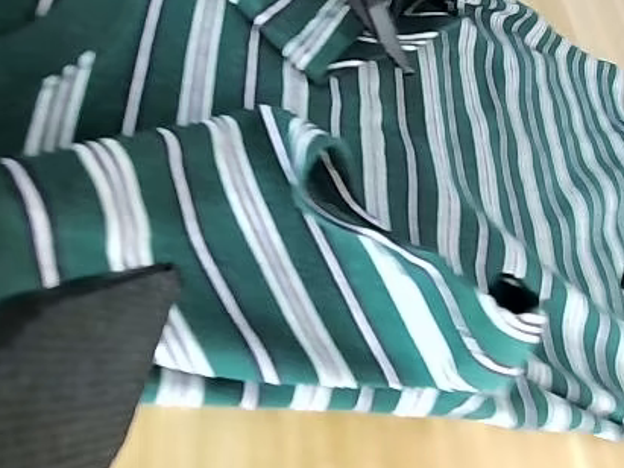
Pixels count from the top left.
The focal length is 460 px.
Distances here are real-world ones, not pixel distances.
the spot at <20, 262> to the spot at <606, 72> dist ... 46.2 cm
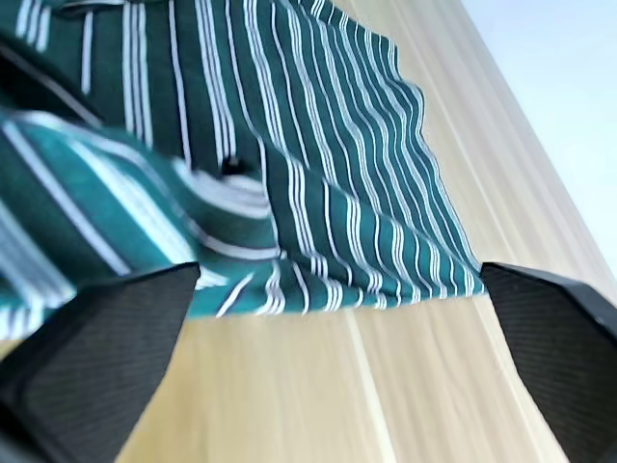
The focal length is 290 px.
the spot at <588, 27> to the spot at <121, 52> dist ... 79.0 cm
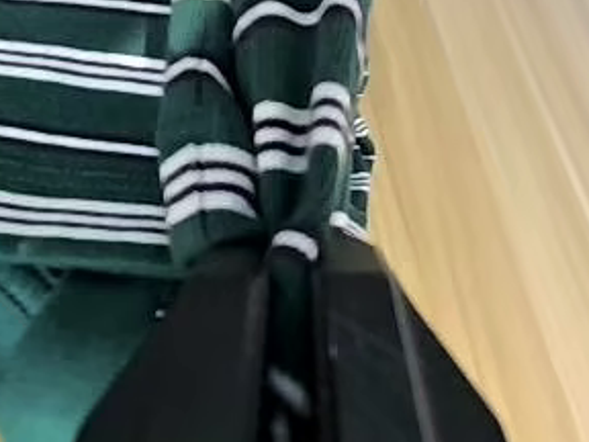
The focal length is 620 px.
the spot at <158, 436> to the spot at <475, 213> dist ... 34.5 cm
